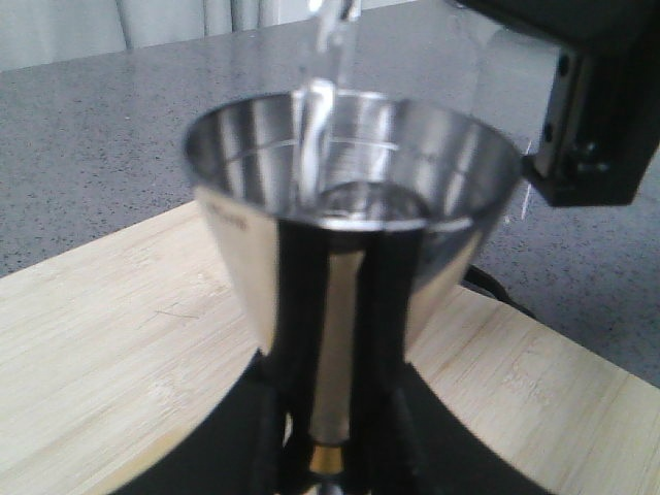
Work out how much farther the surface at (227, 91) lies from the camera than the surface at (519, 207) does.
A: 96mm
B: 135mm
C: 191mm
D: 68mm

B

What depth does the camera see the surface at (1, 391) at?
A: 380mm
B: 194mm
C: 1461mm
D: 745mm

B

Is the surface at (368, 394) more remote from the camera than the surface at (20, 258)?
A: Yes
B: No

B

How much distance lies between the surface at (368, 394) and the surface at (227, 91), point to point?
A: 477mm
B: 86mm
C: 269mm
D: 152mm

A

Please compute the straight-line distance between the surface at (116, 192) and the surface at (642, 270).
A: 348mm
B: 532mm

A

